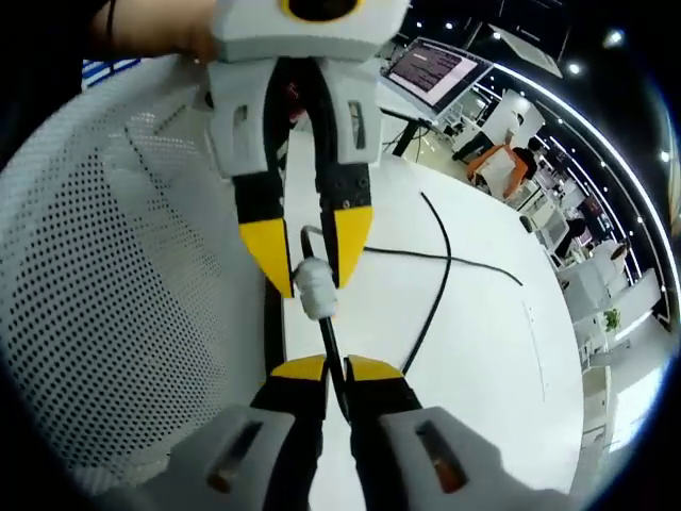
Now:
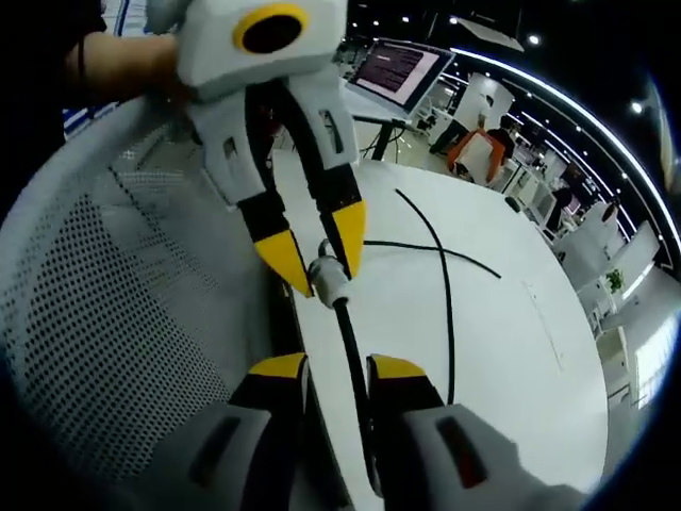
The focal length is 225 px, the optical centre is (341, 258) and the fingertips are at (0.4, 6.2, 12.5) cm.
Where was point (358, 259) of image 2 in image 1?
[352, 267]
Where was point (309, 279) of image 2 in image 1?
[291, 277]
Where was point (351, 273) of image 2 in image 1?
[340, 280]
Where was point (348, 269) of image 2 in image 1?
[337, 276]
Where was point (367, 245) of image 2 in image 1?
[367, 251]
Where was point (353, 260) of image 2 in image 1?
[346, 267]
